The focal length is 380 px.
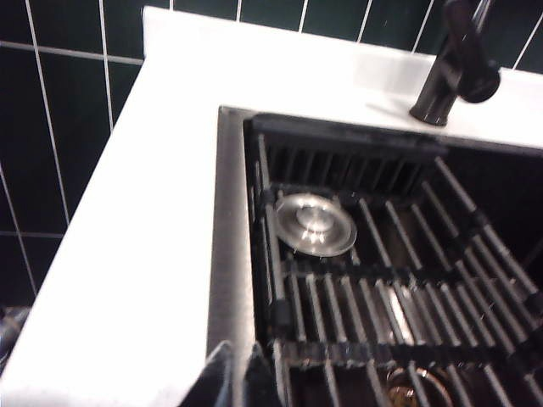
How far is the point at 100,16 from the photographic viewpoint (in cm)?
44.2

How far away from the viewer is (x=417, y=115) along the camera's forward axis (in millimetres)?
479

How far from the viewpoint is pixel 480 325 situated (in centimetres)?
32.0

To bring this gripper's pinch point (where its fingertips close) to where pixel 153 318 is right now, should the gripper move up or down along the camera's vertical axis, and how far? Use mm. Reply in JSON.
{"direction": "down", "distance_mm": 20}

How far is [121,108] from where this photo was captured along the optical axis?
1.668 ft

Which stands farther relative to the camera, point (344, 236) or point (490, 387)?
point (344, 236)

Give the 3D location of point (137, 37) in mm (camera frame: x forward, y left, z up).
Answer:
(461, 168, 199)

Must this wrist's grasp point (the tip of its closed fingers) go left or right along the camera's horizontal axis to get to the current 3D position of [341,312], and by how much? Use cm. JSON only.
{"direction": "right", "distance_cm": 6.1}

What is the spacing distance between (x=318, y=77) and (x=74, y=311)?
0.413m

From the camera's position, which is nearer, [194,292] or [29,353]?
[29,353]

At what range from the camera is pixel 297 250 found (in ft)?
1.122

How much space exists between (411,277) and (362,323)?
7.2 centimetres

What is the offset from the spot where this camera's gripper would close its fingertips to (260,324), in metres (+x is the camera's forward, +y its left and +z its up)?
(0.132, 0.001, -0.033)

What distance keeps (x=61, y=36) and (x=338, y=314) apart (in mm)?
438

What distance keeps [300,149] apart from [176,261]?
20.5 centimetres

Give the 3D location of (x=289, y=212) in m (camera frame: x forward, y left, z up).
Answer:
(0.375, -0.011, -0.008)

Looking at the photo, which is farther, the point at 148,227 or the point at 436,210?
the point at 436,210

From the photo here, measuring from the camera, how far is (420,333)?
31.2 cm

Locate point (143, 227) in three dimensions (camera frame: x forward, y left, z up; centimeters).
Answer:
(24.7, 8.6, -1.5)

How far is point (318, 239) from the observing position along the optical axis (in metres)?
0.354

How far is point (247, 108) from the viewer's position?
0.422 m

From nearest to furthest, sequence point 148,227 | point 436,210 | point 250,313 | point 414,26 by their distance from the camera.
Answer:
point 250,313 < point 148,227 < point 436,210 < point 414,26

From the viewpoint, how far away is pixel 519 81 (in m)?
0.543

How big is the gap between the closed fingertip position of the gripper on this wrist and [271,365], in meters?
0.128

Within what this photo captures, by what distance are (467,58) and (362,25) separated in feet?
0.535

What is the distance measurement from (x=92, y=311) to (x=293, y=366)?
141 millimetres

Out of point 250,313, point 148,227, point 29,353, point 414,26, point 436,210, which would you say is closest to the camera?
point 29,353
